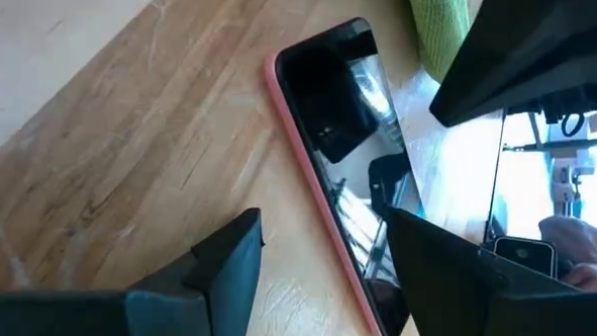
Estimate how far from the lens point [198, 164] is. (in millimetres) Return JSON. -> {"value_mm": 99}
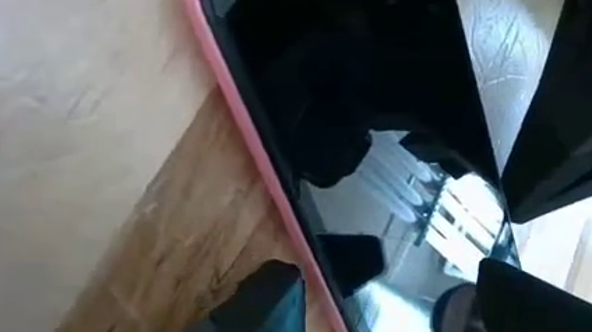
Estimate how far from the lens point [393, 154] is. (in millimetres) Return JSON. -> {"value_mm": 113}
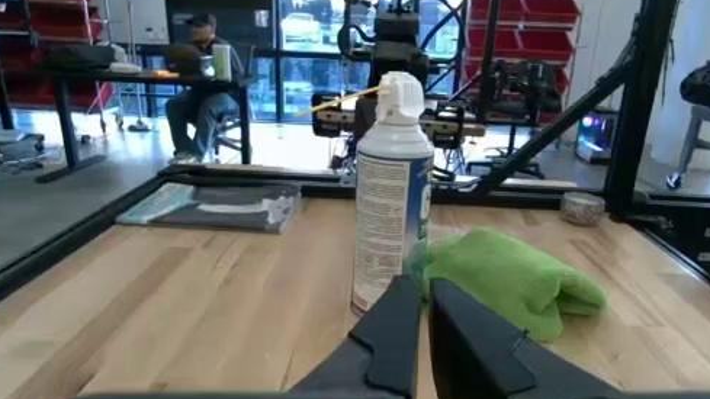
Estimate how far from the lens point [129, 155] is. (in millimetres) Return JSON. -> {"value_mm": 4190}
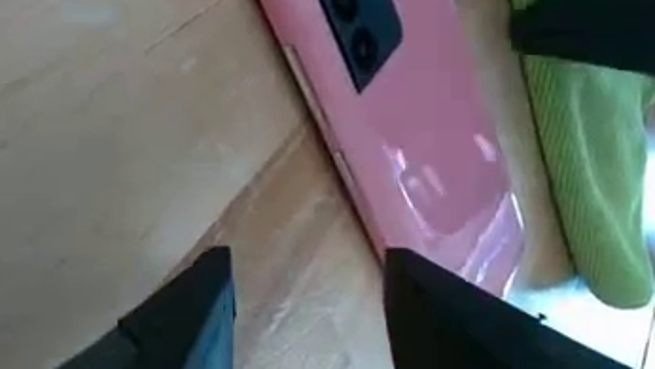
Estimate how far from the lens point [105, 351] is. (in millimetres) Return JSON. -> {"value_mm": 66}
